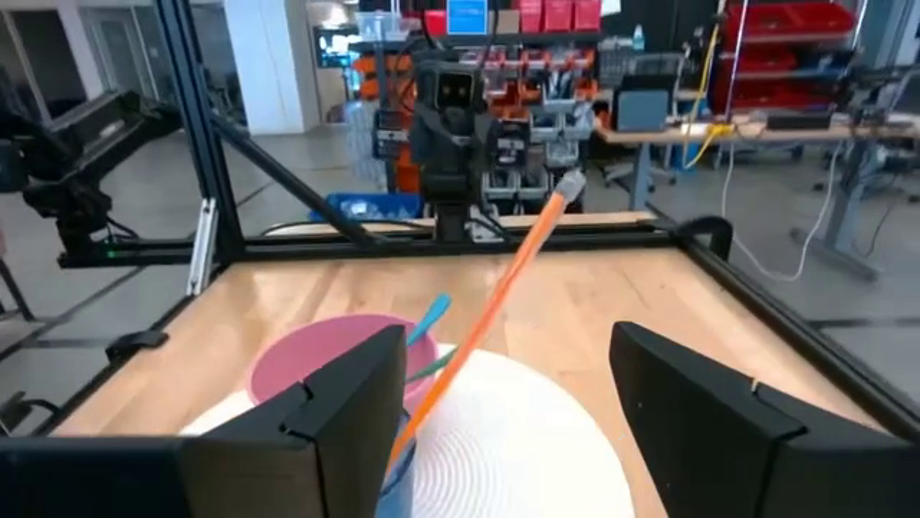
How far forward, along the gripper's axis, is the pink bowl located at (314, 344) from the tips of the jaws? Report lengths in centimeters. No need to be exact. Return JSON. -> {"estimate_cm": 27}
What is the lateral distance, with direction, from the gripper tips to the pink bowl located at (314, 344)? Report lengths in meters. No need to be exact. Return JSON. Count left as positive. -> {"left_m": 0.15}
